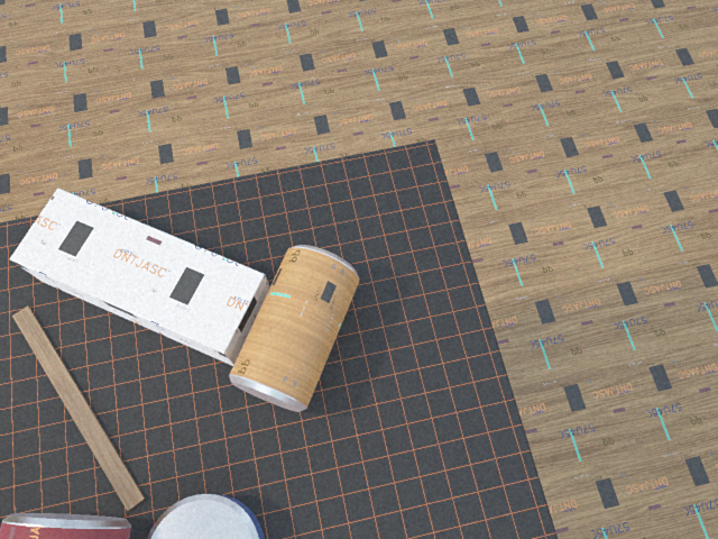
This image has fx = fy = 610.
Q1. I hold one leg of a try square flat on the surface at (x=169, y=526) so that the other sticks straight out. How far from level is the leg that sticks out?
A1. around 90°

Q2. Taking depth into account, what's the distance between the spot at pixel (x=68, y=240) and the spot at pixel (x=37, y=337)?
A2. around 3.7 in

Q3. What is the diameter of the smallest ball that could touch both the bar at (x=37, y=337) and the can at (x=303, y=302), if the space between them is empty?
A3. around 4.3 in

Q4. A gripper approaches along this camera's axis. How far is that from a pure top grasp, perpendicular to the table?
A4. around 20°

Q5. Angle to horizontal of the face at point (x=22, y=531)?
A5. around 16°

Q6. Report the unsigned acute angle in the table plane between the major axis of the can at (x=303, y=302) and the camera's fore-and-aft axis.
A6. around 20°

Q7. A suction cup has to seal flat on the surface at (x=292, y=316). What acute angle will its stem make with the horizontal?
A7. around 89°

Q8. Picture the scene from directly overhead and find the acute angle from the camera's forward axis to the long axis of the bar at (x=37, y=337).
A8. around 38°

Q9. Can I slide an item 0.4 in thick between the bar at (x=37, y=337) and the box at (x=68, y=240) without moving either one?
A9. yes

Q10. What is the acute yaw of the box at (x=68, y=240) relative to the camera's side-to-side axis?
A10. around 23°

